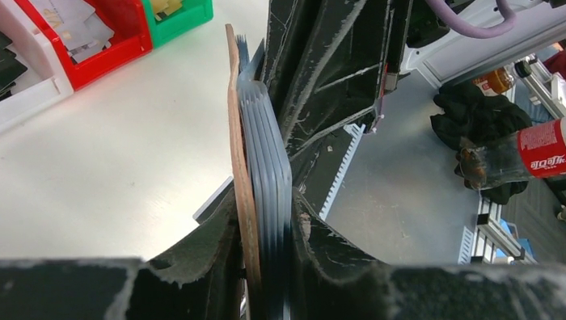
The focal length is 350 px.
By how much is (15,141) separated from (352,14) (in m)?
0.40

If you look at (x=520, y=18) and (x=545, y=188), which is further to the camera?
(x=545, y=188)

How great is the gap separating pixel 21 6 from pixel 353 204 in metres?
0.54

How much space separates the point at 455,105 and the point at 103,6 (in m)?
0.75

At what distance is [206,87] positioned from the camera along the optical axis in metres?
0.53

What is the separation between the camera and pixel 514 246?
846 millimetres

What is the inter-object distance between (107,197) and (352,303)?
43.0 cm

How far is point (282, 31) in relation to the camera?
0.507ft

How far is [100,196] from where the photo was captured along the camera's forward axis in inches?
16.13

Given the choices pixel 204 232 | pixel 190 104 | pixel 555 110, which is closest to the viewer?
pixel 204 232

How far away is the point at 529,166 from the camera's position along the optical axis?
70.5cm

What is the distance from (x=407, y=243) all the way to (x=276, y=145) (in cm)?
63.4

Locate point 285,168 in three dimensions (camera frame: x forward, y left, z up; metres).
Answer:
(0.111, 0.000, -0.003)

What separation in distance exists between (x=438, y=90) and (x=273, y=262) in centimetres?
91.2

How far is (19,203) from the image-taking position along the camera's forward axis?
1.193 feet

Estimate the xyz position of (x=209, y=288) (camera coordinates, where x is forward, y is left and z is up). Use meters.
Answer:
(0.059, 0.013, -0.022)

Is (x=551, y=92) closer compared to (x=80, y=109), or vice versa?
(x=80, y=109)

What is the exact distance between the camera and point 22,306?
0.03 m

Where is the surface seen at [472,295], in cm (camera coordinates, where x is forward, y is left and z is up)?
(3.3, -1.7, -1.2)

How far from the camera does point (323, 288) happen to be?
0.173ft

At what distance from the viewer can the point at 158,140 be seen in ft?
1.53

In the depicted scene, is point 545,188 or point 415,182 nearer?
point 415,182

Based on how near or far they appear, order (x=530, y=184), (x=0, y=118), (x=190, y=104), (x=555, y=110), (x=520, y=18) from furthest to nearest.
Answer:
(x=530, y=184) > (x=555, y=110) > (x=520, y=18) > (x=190, y=104) > (x=0, y=118)
